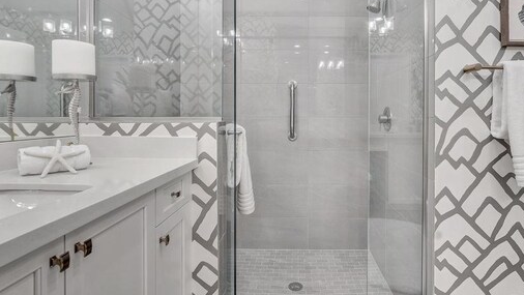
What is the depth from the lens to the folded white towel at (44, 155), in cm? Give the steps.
Opposite edges: (17, 162), (91, 158)
Physical size parallel to the image plane ≈ 26.5 cm
Apparent size = √((91 − 17)² + (162 − 158)²) = 74 px
Focal length ≈ 320 px
Distance = focal length × physical size ÷ apparent size = 320 × 26.5 ÷ 74 = 114.6 cm
